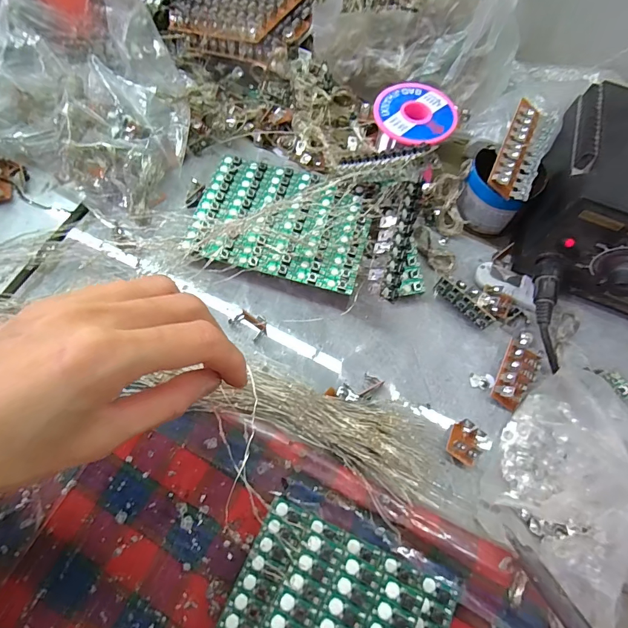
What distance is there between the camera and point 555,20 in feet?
1.219

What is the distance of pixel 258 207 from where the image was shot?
0.301 meters

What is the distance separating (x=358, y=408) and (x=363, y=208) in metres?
0.149

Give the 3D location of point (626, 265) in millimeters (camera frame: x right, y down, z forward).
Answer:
(206, -32, 256)

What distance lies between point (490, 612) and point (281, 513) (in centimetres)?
12.9

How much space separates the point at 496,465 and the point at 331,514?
11.1cm

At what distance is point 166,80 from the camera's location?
1.066ft

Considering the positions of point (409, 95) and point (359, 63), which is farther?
point (359, 63)

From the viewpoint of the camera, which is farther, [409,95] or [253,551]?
[409,95]

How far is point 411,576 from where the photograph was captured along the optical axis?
211mm

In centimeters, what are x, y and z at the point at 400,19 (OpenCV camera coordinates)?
(7.1, -24.1, 31.8)

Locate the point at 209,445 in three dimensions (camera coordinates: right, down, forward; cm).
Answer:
(-6.6, 8.3, 24.5)

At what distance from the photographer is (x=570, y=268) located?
28.2cm

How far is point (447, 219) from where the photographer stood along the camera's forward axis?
1.026 feet

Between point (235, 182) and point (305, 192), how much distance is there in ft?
0.185

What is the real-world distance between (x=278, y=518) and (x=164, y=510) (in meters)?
0.070

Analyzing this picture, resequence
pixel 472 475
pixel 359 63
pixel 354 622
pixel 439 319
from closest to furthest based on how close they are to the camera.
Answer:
1. pixel 354 622
2. pixel 472 475
3. pixel 439 319
4. pixel 359 63

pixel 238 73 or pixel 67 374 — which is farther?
pixel 238 73

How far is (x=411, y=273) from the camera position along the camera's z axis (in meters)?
0.283

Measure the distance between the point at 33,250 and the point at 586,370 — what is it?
15.99 inches

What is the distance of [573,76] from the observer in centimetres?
37.1

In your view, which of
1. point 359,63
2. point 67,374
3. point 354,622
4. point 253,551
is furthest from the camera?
point 359,63

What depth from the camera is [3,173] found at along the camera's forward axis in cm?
30.0
